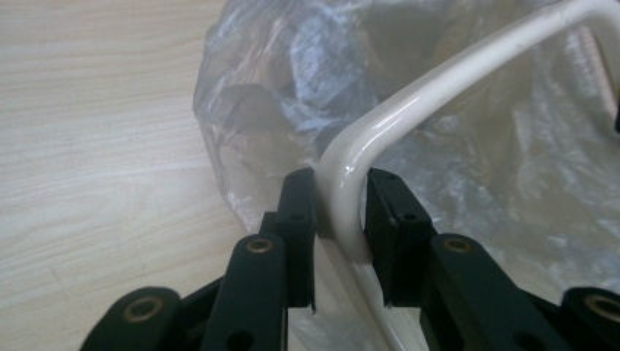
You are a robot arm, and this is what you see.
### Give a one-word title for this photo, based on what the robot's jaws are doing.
Gripping

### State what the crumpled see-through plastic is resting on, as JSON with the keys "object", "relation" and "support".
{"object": "clear plastic bag", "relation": "on", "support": "light wood-grain surface"}

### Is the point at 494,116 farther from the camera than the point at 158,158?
No

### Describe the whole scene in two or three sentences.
A black two-fingered gripper reaches in from the bottom of the view, with its jaws on either side of a glossy cream-coloured bent rod. Crumpled translucent plastic lies behind and around the rod. The surface beneath is pale with a wood-grain pattern, seen most clearly on the left.

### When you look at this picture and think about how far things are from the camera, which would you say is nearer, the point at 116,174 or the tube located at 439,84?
The tube located at 439,84

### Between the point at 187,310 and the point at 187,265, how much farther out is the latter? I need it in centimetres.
17.7 centimeters

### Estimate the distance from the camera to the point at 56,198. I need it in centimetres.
22.3 centimeters

